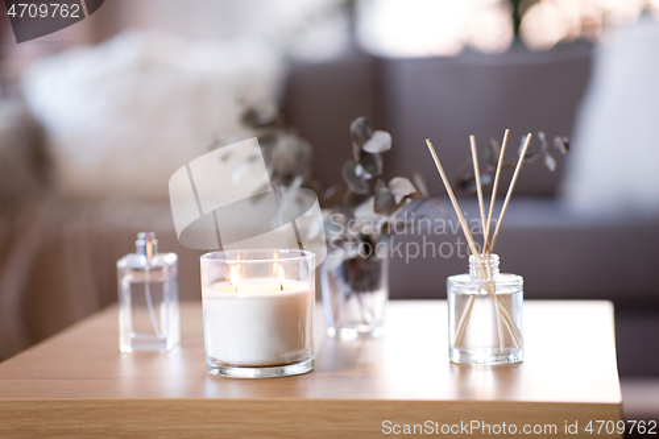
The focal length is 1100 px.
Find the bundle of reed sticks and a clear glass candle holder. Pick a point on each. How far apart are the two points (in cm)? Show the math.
Bundle of reed sticks: pixel (487, 243), depth ≈ 94.6 cm
Clear glass candle holder: pixel (258, 313), depth ≈ 90.6 cm
Offset in the image plane ≈ 20.2 cm
Depth offset = 94.6 - 90.6 = 4.0 cm
Distance = sqrt(offset in the image plane^2 + depth offset^2) = sqrt(20.2^2 + 4.0^2) = 20.6 cm
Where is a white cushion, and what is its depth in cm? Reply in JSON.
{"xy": [144, 108], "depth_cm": 195.2}
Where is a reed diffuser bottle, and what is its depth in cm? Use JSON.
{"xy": [484, 280], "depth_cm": 94.1}
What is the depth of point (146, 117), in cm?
194.6
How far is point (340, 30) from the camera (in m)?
2.594
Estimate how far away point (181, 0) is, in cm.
274.1
